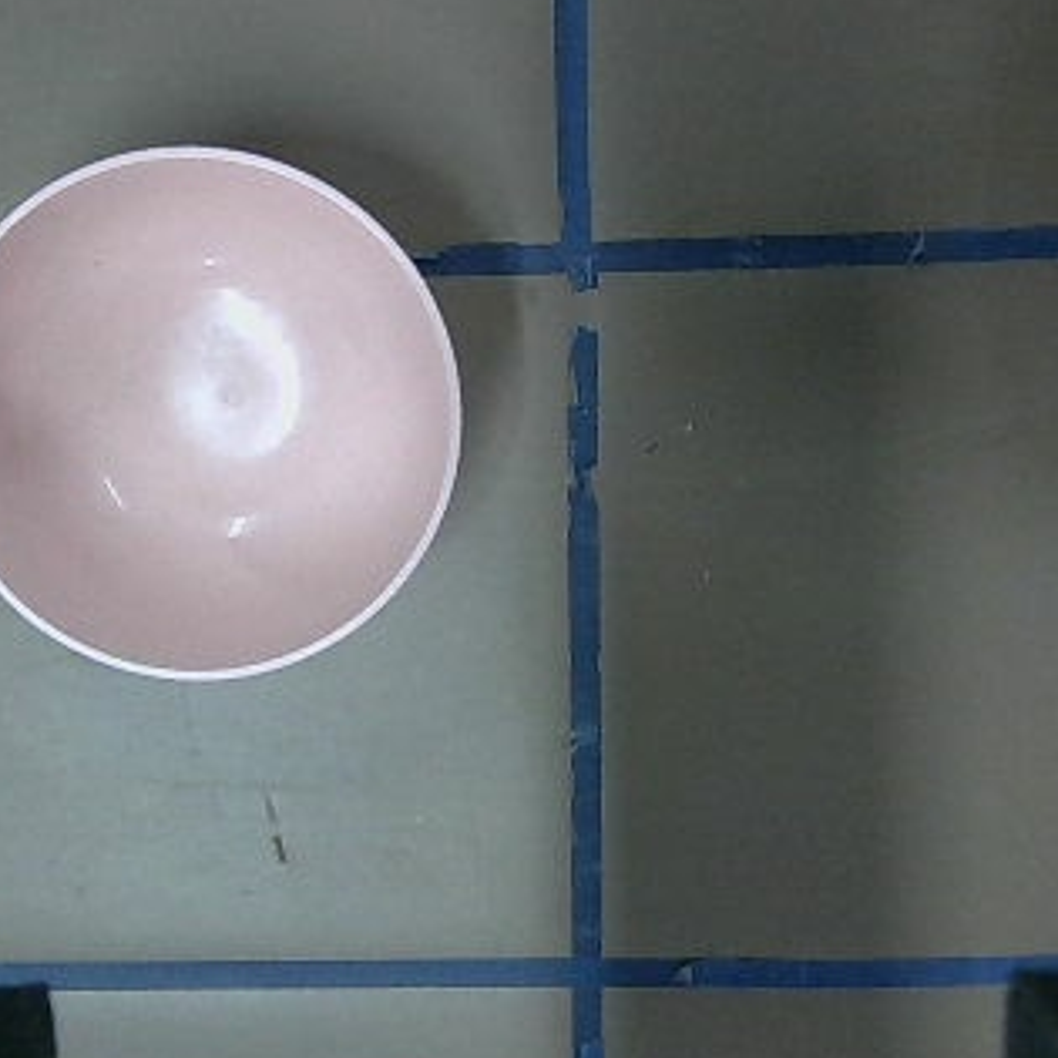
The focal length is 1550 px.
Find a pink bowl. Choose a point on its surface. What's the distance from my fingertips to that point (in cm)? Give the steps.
Where the fingertips would meet: pixel (519, 1019), depth ≈ 16.0 cm
Pink bowl: pixel (193, 371), depth ≈ 48.7 cm
Forward = object depth - fingertip depth = 48.7 - 16.0 = 32.7 cm
Right of the fingertips ≈ -7.8 cm
Down from the fingertips ≈ -8.4 cm
Distance = √(forward² + right² + down²) = √(32.7² + (-7.8)² + (-8.4)²) = 34.7 cm
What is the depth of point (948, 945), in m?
0.514
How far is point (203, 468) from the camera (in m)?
0.490
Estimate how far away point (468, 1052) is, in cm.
52.7
